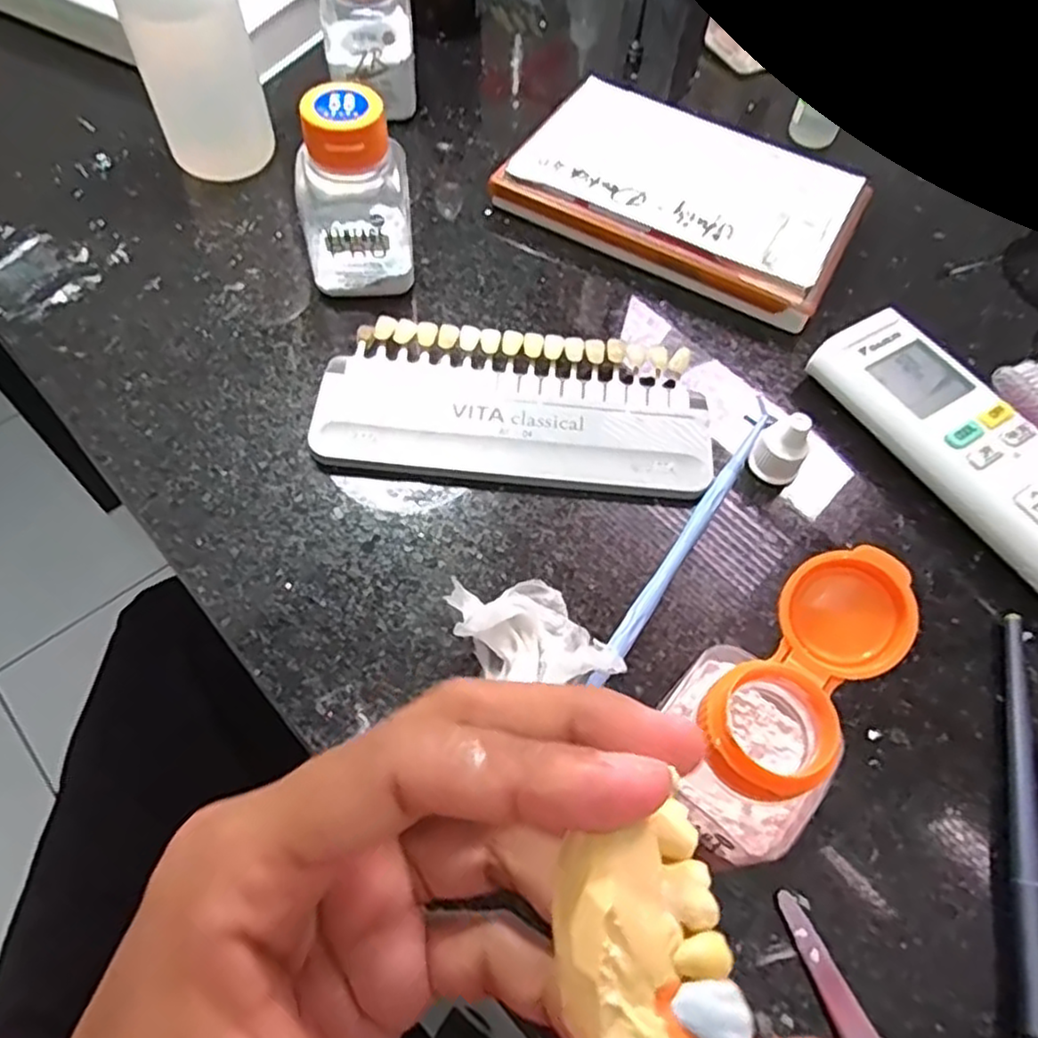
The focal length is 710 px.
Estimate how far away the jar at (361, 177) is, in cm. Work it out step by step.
Edge pixels: (342, 81), (356, 298)
Real span ≈ 8.5 cm
Apparent span = √((356 - 342)² + (298 - 81)²) = 217 px
Distance from the camera = focal length × real span / apparent span = 710 × 8.5 / 217 = 27.8 cm
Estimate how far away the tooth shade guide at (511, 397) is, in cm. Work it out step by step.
Edge pixels: (317, 389), (709, 430)
Real span ≈ 15.1 cm
Apparent span = √((709 - 317)² + (430 - 389)²) = 394 px
Distance from the camera = focal length × real span / apparent span = 710 × 15.1 / 394 = 27.2 cm
